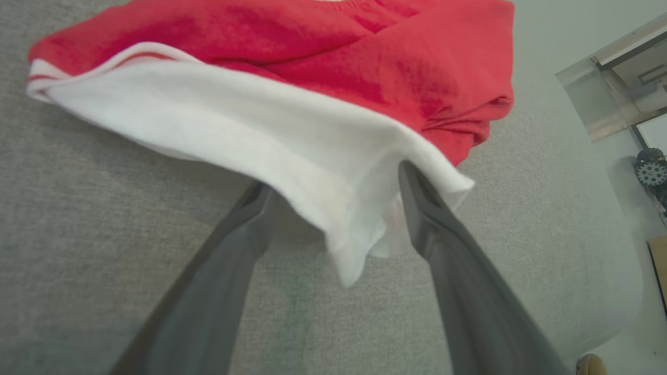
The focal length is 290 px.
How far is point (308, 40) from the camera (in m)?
0.13
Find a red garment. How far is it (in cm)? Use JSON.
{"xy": [399, 47], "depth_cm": 14.4}
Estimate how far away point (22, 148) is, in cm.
9.4
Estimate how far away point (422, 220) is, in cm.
8.0
